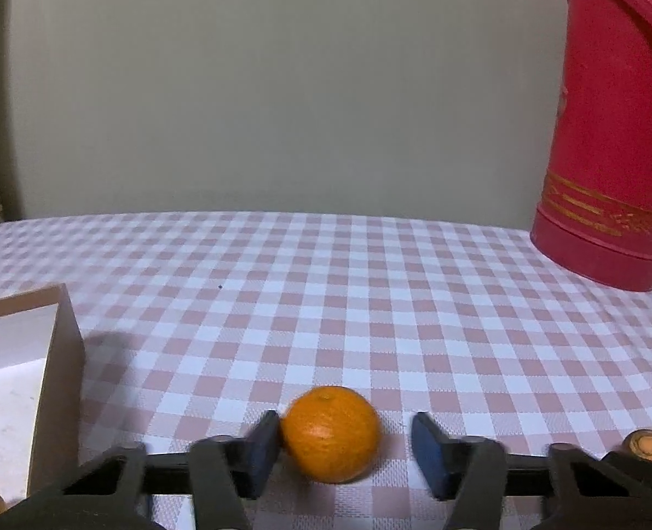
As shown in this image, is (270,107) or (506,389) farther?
(270,107)

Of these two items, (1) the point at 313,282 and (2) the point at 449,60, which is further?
(2) the point at 449,60

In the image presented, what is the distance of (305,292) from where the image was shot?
281mm

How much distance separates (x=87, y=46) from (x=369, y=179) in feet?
1.29

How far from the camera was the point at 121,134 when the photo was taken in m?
0.44

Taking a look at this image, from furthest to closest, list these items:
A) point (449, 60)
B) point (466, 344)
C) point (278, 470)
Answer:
point (449, 60) → point (466, 344) → point (278, 470)

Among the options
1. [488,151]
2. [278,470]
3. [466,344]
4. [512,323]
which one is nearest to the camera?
[278,470]

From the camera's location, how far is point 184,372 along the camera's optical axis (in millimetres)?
203

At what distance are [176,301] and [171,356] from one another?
60 mm

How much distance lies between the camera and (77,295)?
27.4 centimetres

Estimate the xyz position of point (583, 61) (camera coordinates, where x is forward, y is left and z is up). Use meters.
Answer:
(0.275, -0.219, 0.189)

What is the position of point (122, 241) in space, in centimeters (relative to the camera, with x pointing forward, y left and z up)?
(36.6, 19.8, 2.8)

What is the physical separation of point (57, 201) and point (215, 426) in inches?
19.07

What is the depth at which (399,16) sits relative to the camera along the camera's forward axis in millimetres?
362

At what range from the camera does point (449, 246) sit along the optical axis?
362mm

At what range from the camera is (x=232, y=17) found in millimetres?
375

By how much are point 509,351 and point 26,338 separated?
0.947ft

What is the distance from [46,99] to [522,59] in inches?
22.79

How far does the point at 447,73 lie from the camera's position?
381mm

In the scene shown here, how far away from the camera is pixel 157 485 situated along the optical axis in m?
0.08

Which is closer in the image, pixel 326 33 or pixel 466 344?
pixel 466 344

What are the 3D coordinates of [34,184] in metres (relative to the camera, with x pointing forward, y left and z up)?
(0.475, 0.419, 0.131)

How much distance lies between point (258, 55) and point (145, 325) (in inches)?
12.02
